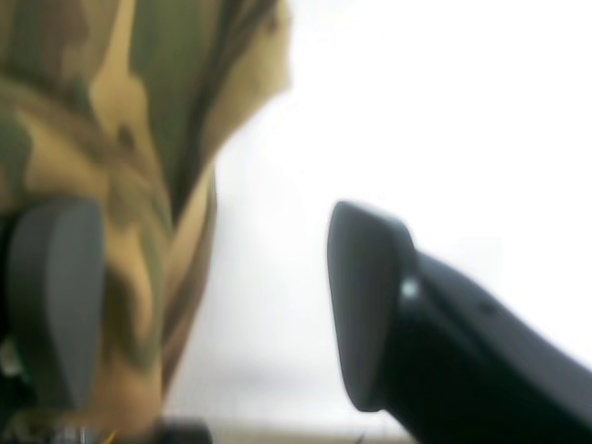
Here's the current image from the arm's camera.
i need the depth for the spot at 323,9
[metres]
0.189 m
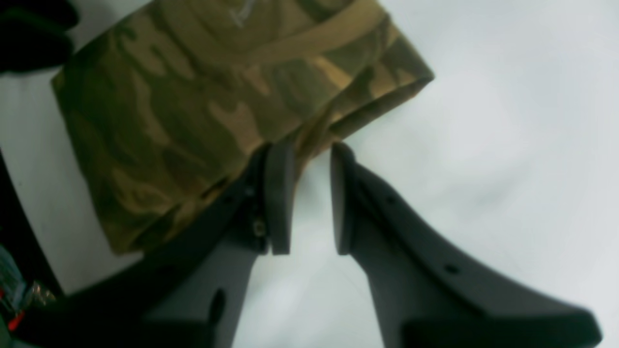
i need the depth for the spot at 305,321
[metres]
0.185 m
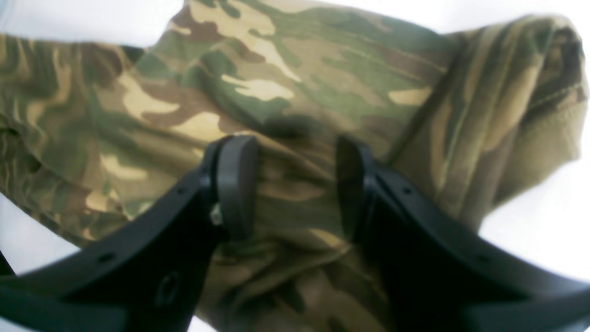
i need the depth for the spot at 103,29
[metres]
0.235 m
